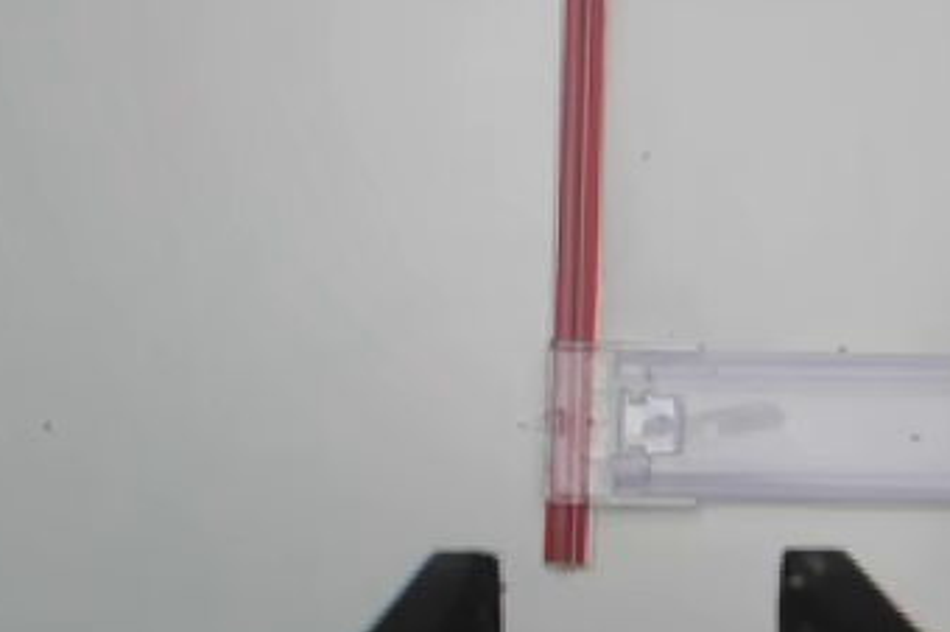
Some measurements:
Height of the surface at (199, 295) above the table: 0 mm
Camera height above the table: 328 mm
